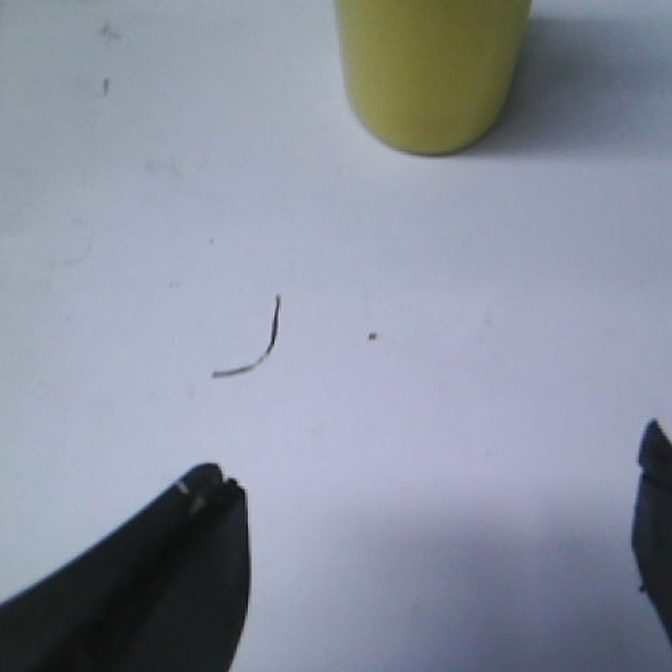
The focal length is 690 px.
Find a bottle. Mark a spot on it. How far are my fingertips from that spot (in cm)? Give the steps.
Where the fingertips would meet: at (440, 508), depth ≈ 11.7 cm
Bottle: at (429, 70), depth ≈ 21.3 cm
Forward = object depth − fingertip depth = 21.3 − 11.7 = 9.6 cm
Right of the fingertips ≈ -0.1 cm
Down from the fingertips ≈ -10.9 cm
Total distance = √(forward² + right² + down²) = √(9.6² + (-0.1)² + (-10.9)²) = 14.5 cm
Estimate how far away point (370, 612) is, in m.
0.221
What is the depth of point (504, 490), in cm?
23.3
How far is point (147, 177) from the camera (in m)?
0.259
